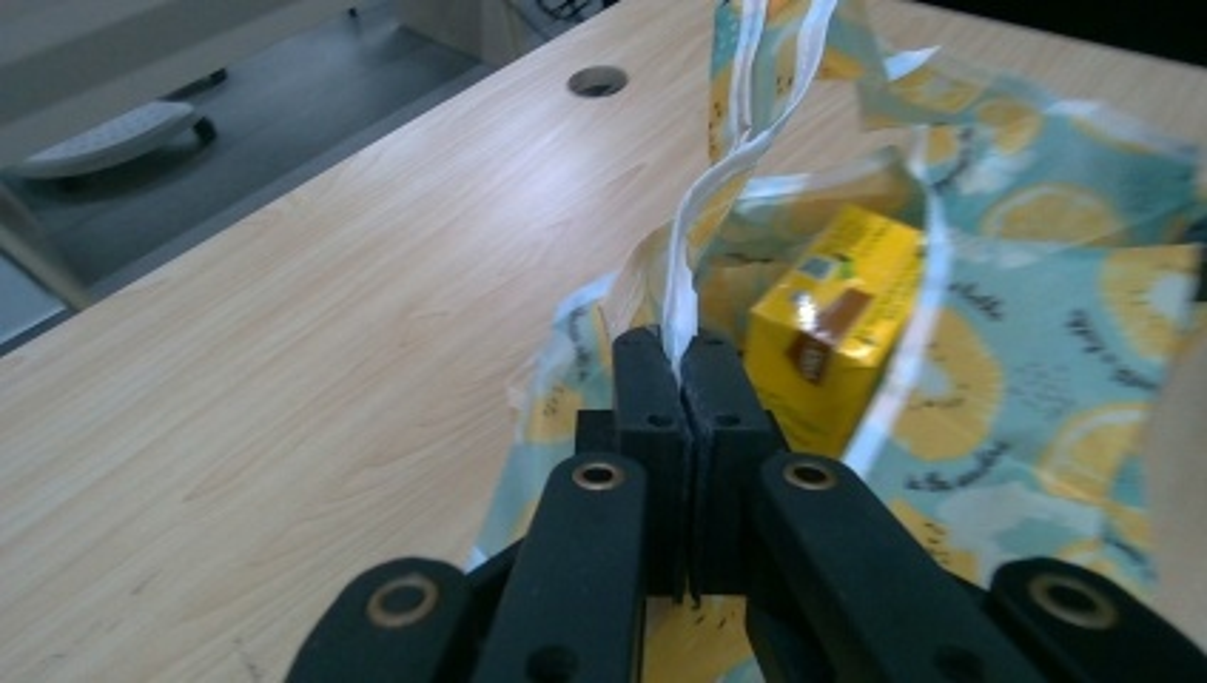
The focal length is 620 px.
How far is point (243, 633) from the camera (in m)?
0.25
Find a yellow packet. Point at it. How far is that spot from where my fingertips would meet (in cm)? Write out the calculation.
Where the fingertips would meet: pixel (656, 382), depth ≈ 11.4 cm
Yellow packet: pixel (832, 314), depth ≈ 18.9 cm
Forward = object depth − fingertip depth = 18.9 − 11.4 = 7.5 cm
Right of the fingertips ≈ 6.1 cm
Down from the fingertips ≈ -1.6 cm
Distance = √(forward² + right² + down²) = √(7.5² + 6.1² + (-1.6)²) = 9.8 cm
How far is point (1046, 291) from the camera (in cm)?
18.9
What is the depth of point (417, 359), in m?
0.33
